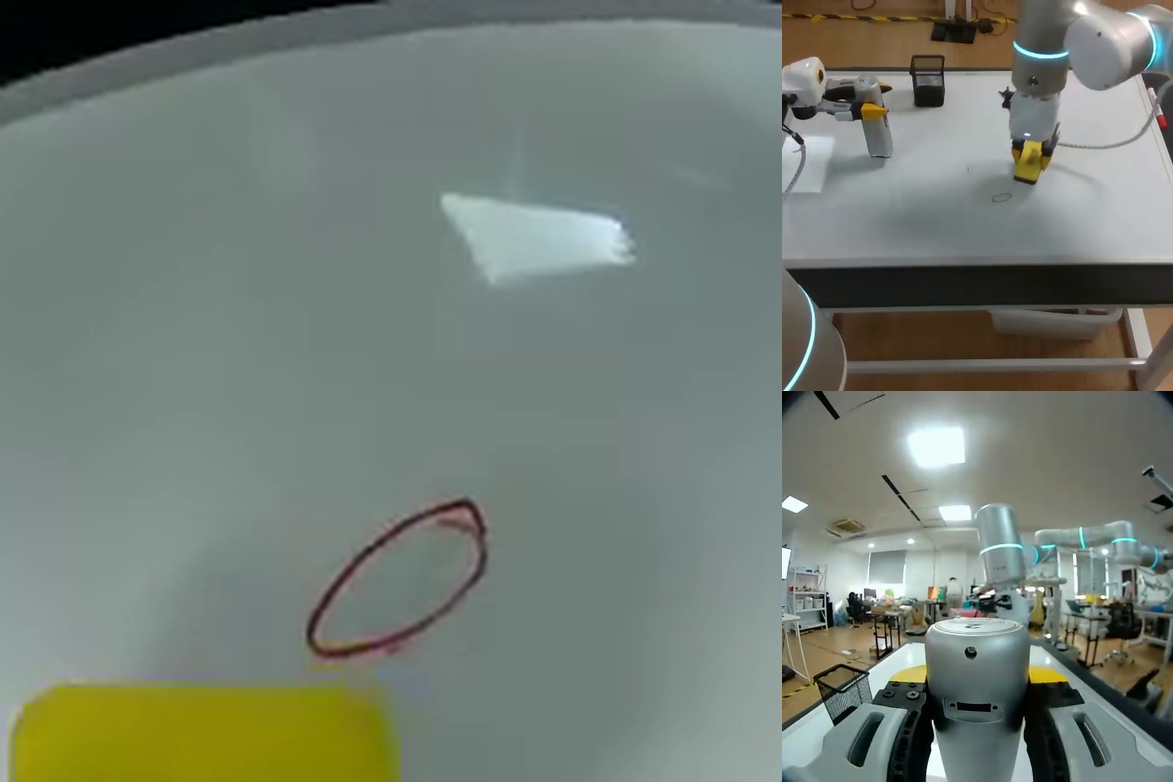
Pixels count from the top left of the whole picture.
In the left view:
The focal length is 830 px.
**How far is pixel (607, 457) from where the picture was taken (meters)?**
Close to 0.186 m.

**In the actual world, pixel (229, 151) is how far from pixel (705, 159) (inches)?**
My estimate is 5.5 in.

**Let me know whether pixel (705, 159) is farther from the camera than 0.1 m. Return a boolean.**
true

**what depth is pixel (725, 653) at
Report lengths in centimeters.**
Its depth is about 17.3 cm.

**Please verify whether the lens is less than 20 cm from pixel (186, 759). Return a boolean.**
true

